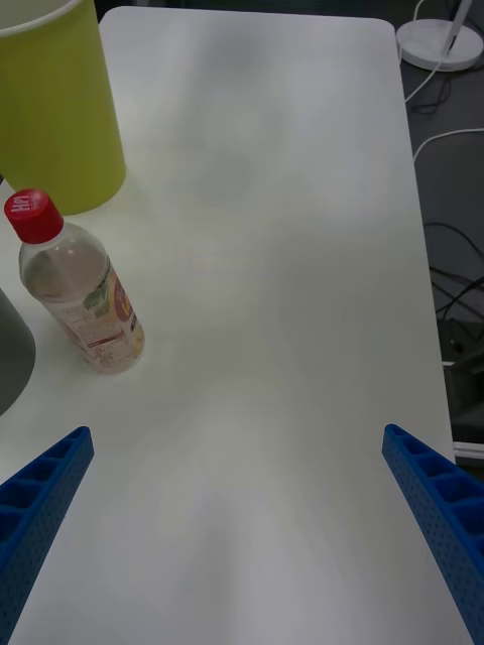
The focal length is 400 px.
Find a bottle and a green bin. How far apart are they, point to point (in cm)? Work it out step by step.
Bottle: pixel (79, 285), depth ≈ 29.8 cm
Green bin: pixel (61, 111), depth ≈ 42.3 cm
Gap across the image ≈ 21.3 cm
Depth gap = 42.3 - 29.8 = 12.5 cm
Distance = √(gap across the image² + depth gap²) = √(21.3² + 12.5²) = 24.7 cm
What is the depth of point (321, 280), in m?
0.476
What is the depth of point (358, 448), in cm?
37.7
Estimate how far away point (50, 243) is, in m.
0.275
